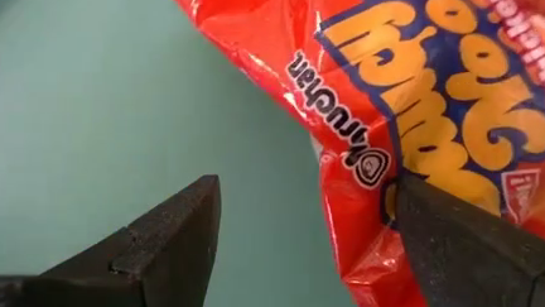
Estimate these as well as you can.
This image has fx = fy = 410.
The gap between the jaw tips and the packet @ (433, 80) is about 4.3 cm.
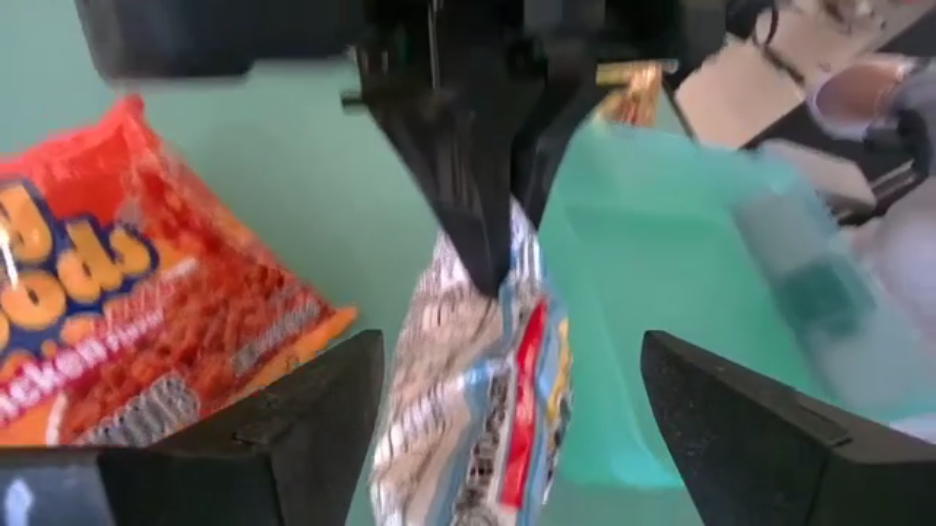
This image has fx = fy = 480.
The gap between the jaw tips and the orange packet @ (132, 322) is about 11.7 cm.
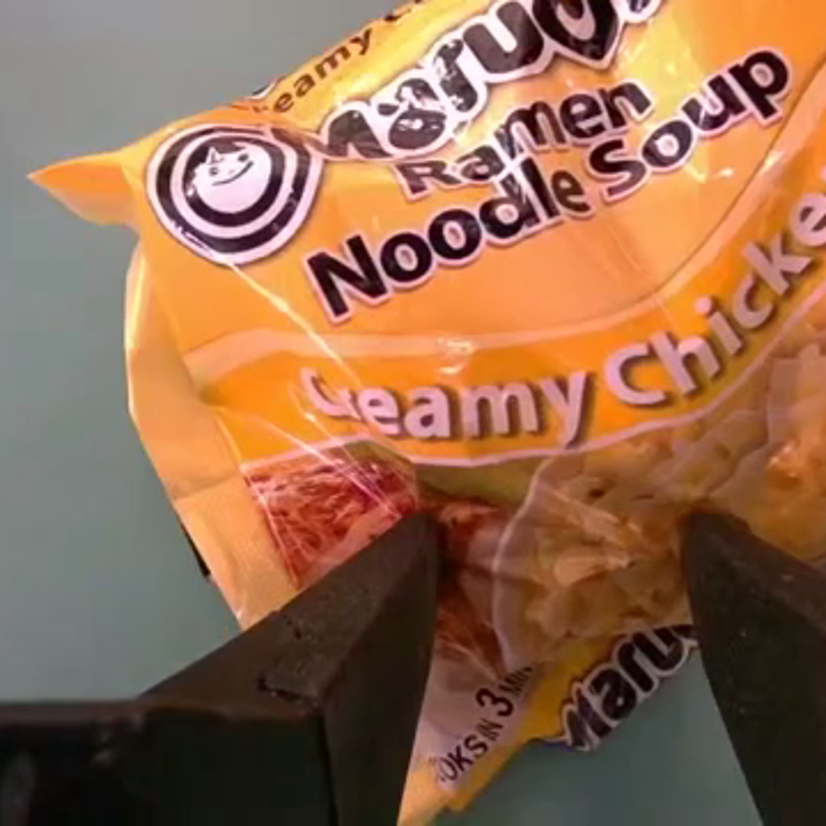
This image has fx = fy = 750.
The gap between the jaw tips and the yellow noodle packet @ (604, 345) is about 3.6 cm.
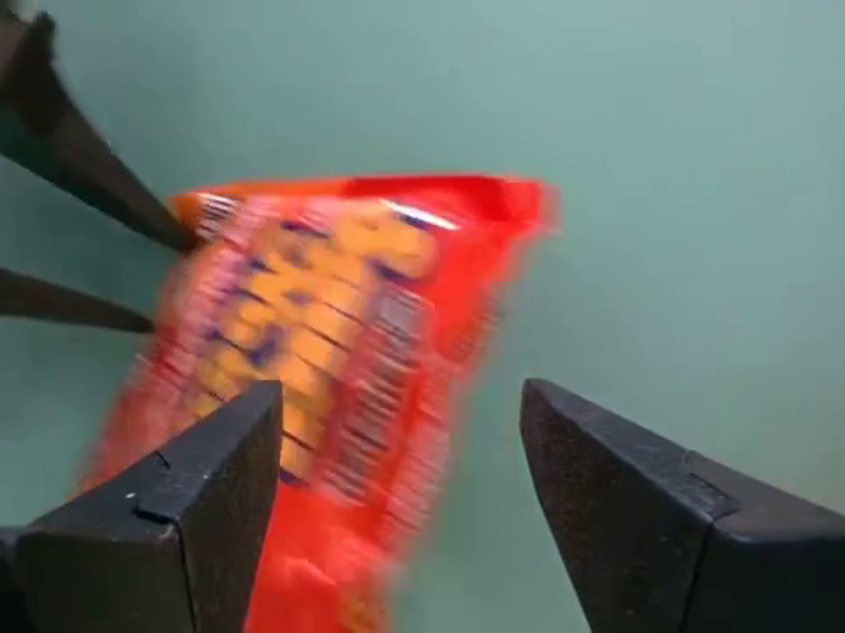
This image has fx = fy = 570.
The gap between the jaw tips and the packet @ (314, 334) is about 4.5 cm.
